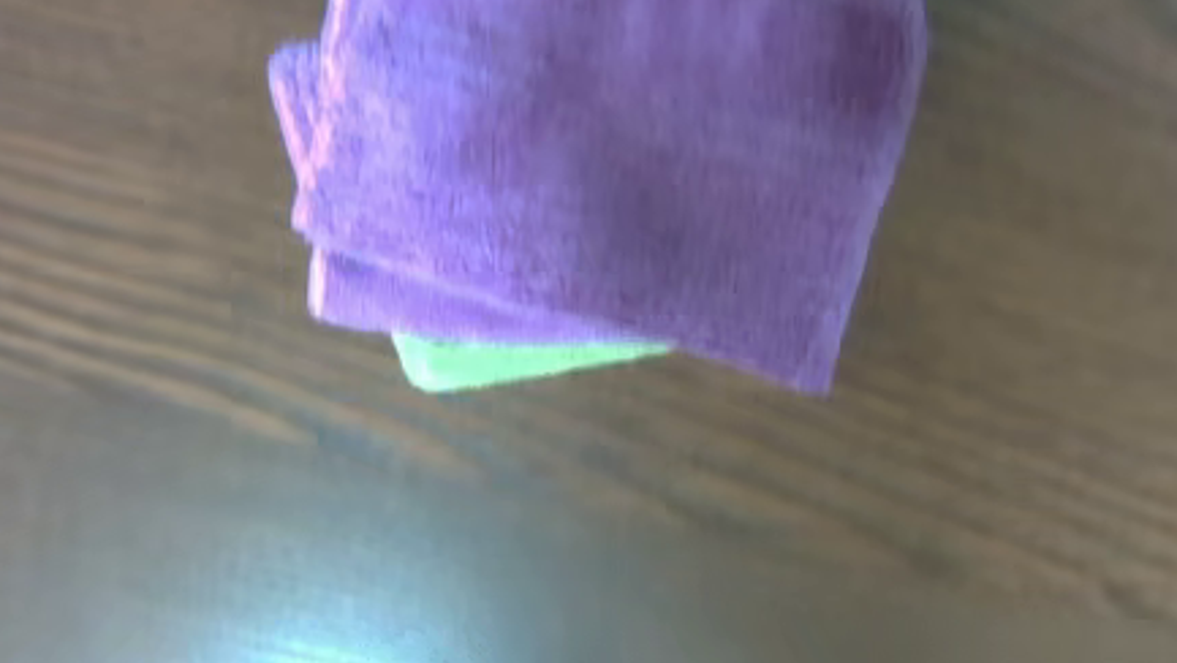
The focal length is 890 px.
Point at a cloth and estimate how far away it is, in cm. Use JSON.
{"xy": [607, 131], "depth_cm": 25.7}
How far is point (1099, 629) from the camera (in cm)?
34.3
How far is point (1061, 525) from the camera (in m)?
0.341
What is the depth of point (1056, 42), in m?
0.342
